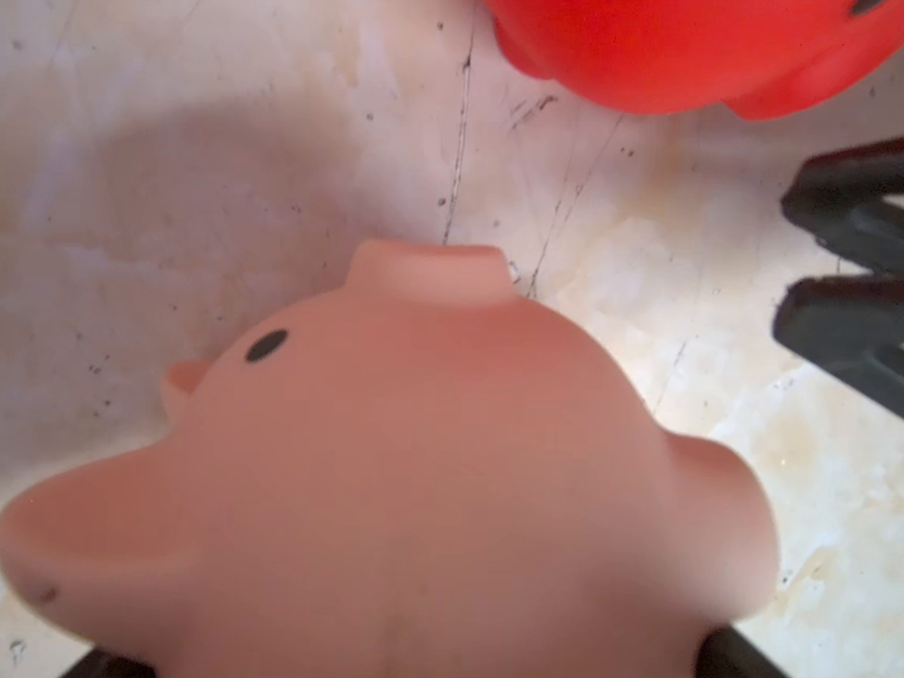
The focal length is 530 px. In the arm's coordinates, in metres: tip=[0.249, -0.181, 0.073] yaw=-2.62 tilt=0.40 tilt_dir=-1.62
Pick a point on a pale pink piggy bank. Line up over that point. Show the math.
Pale pink piggy bank: at (471, 601)
Spot straight below the gripper: (419, 639)
Error right in the image ≈ 0.000 m
Error up in the image ≈ 0.024 m
Image right, in the arm's axes = (cos(yaw), sin(yaw)) = (cos(-2.62), sin(-2.62)) = (-0.867, -0.498)
Image up, in the arm's axes = (-sin(yaw), cos(yaw)) = (0.498, -0.867)
Move = error right × image right + error up × image up = 0.000 × (-0.867, -0.498) + 0.024 × (0.498, -0.867) = (0.012, -0.021) m
Goal = tip + move = (0.249, -0.181) + (0.012, -0.021) = (0.261, -0.202) m
Distance to move = √(0.012² + (-0.021)²) = 0.024 m
Already lined up (within 0.02 m)? 0.024 ≥ 0.02, so no
